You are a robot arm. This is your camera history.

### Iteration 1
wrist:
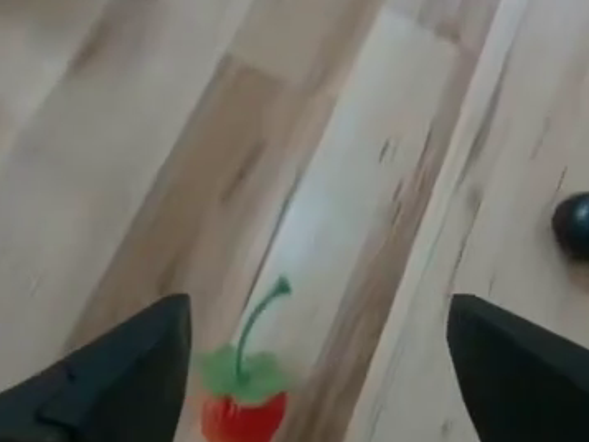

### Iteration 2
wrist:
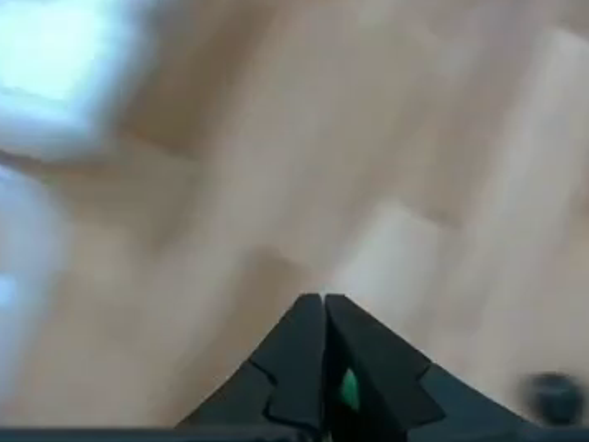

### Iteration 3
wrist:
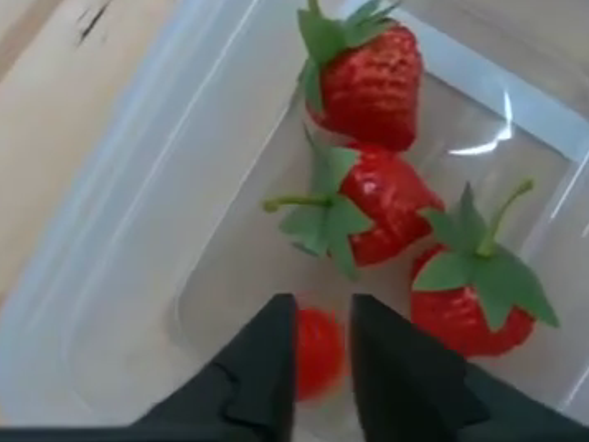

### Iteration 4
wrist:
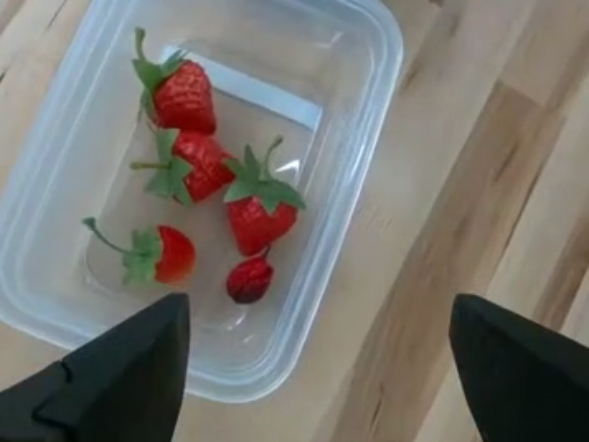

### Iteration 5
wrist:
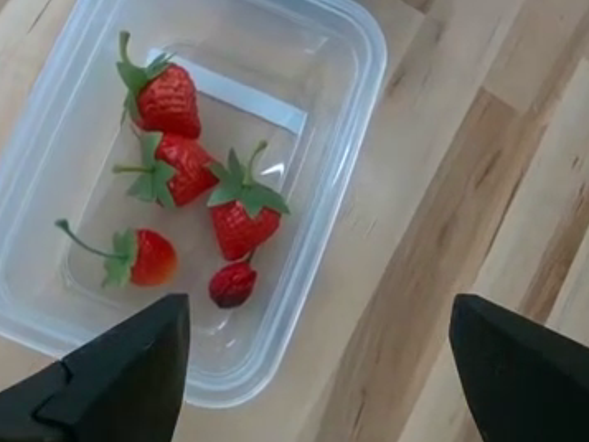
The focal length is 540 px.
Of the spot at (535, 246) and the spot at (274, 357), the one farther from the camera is the spot at (535, 246).
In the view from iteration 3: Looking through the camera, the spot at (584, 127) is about 157 mm away.
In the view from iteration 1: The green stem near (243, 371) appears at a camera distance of 162 mm.
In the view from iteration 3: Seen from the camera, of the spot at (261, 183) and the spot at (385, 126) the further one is the spot at (261, 183).
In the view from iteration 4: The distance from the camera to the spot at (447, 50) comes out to 286 mm.
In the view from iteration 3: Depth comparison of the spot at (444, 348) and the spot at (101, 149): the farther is the spot at (101, 149).
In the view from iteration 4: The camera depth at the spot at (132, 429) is 73 mm.
